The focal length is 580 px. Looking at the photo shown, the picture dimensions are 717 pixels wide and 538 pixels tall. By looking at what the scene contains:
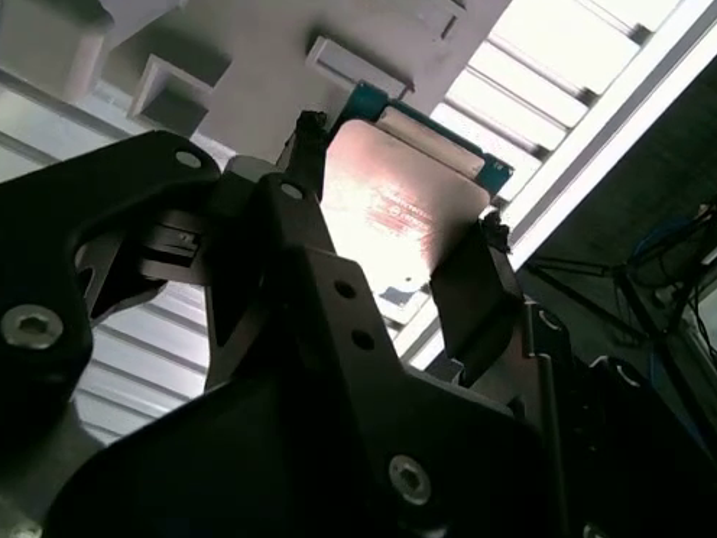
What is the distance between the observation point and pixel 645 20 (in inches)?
11.44

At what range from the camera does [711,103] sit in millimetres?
1161

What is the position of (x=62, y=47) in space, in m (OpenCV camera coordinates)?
(-0.087, -0.065, 0.163)

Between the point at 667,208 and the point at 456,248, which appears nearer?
the point at 456,248

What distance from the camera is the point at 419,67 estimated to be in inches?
11.83

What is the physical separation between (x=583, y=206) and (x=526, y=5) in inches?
43.52

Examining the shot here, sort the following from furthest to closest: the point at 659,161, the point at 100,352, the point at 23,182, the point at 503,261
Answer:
the point at 659,161 → the point at 100,352 → the point at 503,261 → the point at 23,182

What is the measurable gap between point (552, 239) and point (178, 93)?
118.7 cm

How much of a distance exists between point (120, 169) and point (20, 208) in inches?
0.77

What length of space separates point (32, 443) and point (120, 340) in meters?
0.406

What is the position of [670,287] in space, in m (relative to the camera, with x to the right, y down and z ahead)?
(0.718, 0.041, 1.330)

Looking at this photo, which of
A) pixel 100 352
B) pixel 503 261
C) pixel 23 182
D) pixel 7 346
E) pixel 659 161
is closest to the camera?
pixel 7 346

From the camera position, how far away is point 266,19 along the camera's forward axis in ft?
0.947

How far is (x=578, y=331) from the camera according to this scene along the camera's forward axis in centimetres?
148.8

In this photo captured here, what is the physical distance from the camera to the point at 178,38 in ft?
0.971

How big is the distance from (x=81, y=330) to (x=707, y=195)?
57.92 inches

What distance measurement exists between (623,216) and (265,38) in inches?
47.89

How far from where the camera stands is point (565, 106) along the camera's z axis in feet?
1.049

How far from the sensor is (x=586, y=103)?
320mm

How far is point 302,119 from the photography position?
13.9 cm

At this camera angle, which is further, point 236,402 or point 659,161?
point 659,161

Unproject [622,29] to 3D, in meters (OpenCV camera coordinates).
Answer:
(0.138, -0.125, 0.294)

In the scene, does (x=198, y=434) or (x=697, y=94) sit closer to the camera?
(x=198, y=434)
